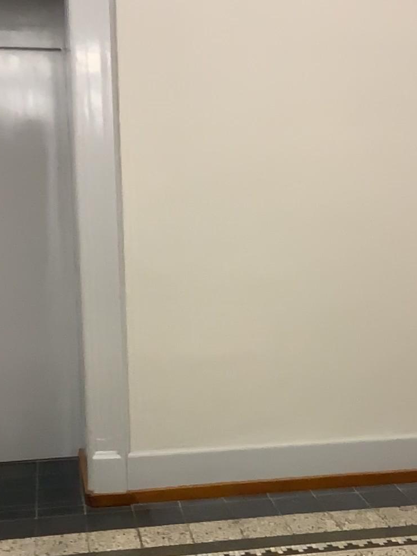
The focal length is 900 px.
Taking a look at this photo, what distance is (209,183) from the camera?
3.83 metres

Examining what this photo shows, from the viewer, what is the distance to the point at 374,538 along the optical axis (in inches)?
136

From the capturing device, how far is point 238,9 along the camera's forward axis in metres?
3.75

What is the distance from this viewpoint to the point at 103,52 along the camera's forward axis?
12.0 feet

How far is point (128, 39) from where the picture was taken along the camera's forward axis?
3694 mm

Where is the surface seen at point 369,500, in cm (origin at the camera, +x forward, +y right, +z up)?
(384, 70, -97)

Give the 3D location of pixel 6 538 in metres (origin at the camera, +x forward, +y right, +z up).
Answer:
(3.48, -0.79, -1.02)

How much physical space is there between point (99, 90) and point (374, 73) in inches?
46.0

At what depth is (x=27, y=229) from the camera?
4361 mm

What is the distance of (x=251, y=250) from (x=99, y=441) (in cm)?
105

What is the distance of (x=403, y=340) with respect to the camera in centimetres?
407

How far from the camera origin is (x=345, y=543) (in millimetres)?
3414

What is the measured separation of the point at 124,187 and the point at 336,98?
98 centimetres

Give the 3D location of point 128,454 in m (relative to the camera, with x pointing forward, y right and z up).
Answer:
(3.88, -0.35, -0.76)

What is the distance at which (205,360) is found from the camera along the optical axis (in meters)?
3.92
